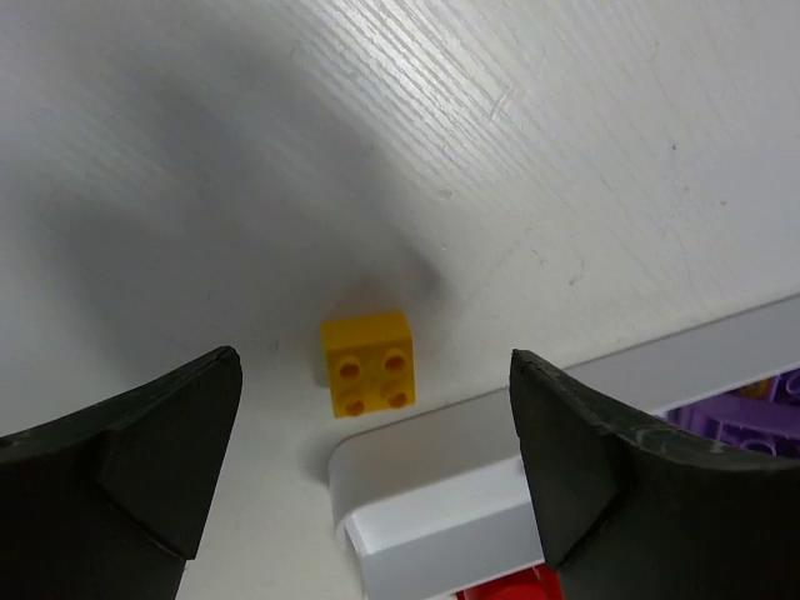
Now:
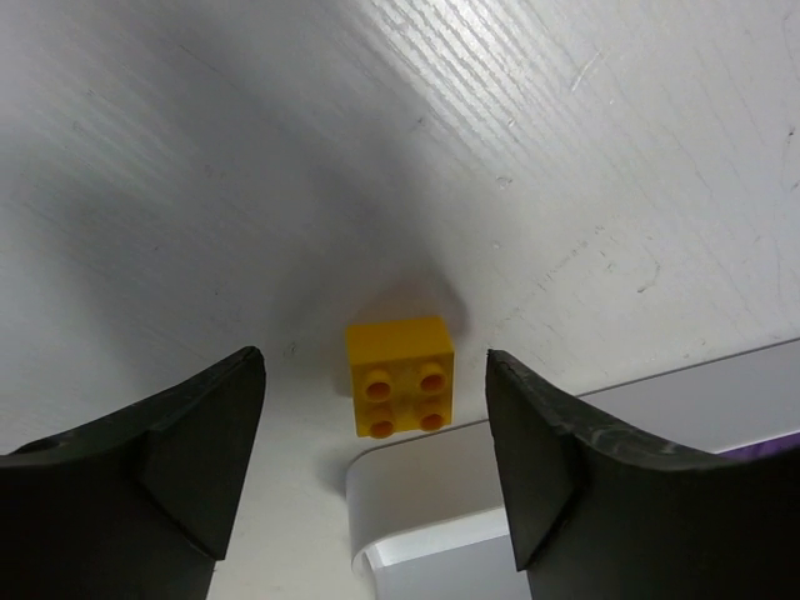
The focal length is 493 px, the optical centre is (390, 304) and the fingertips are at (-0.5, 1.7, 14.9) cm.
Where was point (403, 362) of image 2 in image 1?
[370, 348]
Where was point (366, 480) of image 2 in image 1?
[346, 461]
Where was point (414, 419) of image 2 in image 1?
[382, 397]
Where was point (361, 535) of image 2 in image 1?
[341, 509]
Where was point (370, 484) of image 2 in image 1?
[349, 464]
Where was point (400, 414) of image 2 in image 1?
[369, 393]
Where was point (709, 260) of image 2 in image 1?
[625, 254]
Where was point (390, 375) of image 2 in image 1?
[359, 359]
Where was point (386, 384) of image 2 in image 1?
[356, 366]
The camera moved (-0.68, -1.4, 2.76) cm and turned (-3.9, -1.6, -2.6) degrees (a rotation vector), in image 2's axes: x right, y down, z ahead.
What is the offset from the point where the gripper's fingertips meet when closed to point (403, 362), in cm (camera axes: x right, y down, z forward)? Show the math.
Match in image 1: (370, 348)
Lens distortion: small
Without the rotation = (370, 348) rotated by (3.9, 1.6, 2.6) degrees = (383, 314)
Disparity in y = 314 - 362 = -48 px
Pixels from centre = 314 - 304 = 10 px
Depth = (focal length * move down - pixels from centre * move ahead) / disparity = (493 * (-1.4) - 10 * 2.76) / (-48) = (-690.2 - 27.6) / (-48) = -717.8 / (-48) = 15.0 cm
Right of the camera = (x - centre x) * depth / focal length = (403 - 390) * 15.0 / 493 = 0.4 cm
Down from the camera = (y - centre y) * depth / focal length = (362 - 304) * 15.0 / 493 = 1.8 cm
From the fingertips = (right, down, depth) - fingertips = (0.4, 1.8, 15.0) - (-0.5, 1.7, 14.9) = (0.9, 0.1, 0.1) cm
Would closing now pinch that exact spot? yes
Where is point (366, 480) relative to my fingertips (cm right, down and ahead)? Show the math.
Match in image 1: (346, 461)
Lens distortion: small
Without the rotation = (346, 461) rotated by (3.9, 1.6, 2.6) degrees = (354, 423)
Disparity in y = 423 - 480 = -57 px
Pixels from centre = 423 - 304 = 119 px
Depth = (focal length * move down - pixels from centre * move ahead) / disparity = (493 * (-1.4) - 119 * 2.76) / (-57) = (-690.2 - 328.44) / (-57) = -1018.64 / (-57) = 17.9 cm
Right of the camera = (x - centre x) * depth / focal length = (366 - 390) * 17.9 / 493 = -0.9 cm
Down from the camera = (y - centre y) * depth / focal length = (480 - 304) * 17.9 / 493 = 6.4 cm
From the fingertips = (right, down, depth) - fingertips = (-0.9, 6.4, 17.9) - (-0.5, 1.7, 14.9) = (-0.4, 4.7, 3.0) cm
Would closing now pinch that exact spot? no
